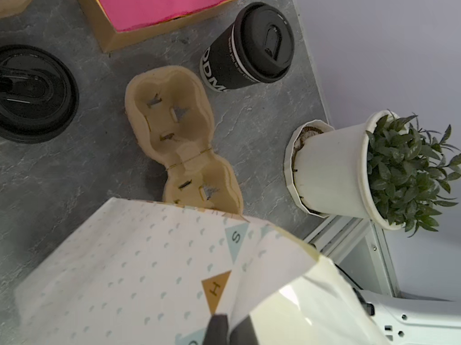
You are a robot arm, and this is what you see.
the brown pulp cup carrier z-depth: 372mm.
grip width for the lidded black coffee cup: 86mm.
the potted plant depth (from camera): 412mm.
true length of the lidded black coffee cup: 121mm.
